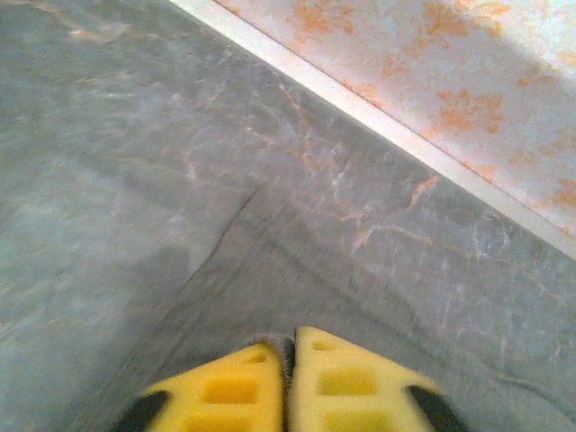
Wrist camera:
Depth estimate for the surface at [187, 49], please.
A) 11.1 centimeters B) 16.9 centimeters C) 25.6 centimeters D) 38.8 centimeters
C) 25.6 centimeters
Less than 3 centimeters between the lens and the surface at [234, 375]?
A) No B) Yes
A) No
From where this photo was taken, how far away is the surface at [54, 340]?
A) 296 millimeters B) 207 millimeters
B) 207 millimeters
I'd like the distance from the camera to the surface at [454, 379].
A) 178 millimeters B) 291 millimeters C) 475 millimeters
B) 291 millimeters
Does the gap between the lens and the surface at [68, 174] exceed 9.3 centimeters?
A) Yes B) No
A) Yes
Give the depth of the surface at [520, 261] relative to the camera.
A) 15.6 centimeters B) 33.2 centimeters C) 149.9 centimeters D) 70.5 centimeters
B) 33.2 centimeters
